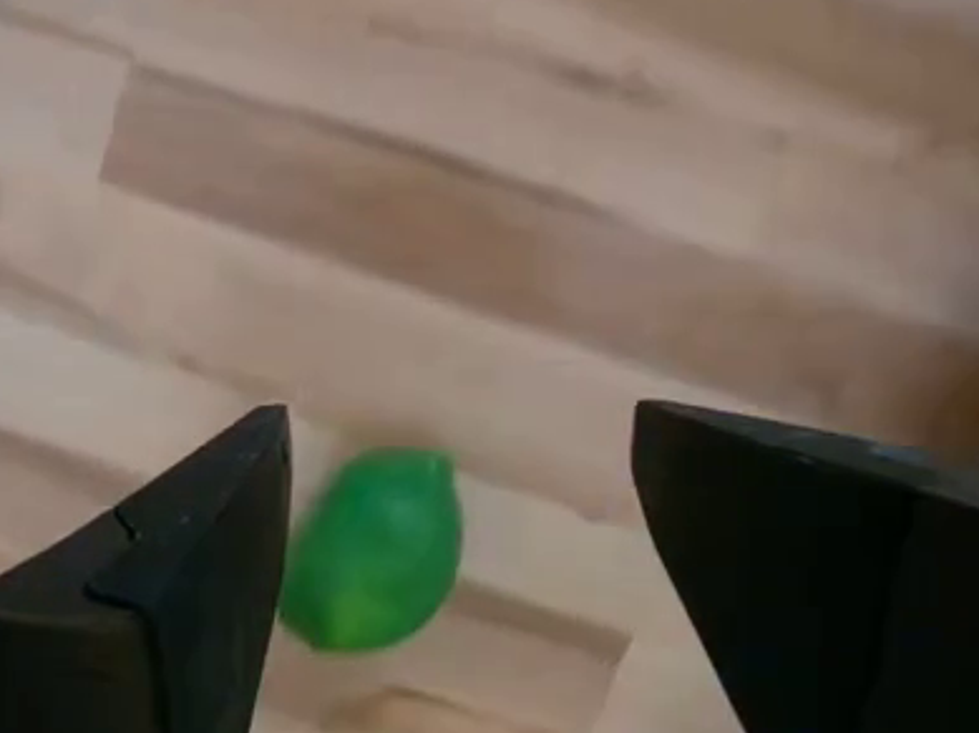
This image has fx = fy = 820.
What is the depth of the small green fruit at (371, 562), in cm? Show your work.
Physical span ≈ 5.6 cm
Endpoints: (371, 449), (371, 651)
Apparent span = 651 − 449 = 202 px
Depth = focal length × physical span ÷ apparent span = 820 × 5.6 ÷ 202 = 22.7 cm
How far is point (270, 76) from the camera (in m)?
0.24
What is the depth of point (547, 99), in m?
0.24
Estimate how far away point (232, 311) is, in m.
0.25
